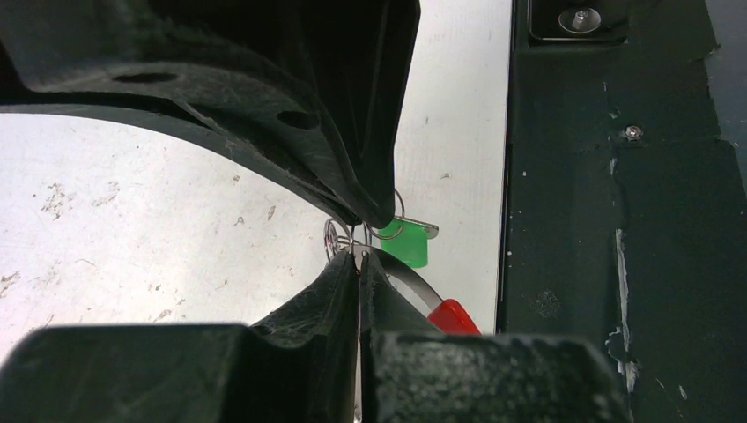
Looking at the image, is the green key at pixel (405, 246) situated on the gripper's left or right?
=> right
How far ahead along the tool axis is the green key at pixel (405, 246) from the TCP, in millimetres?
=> 12
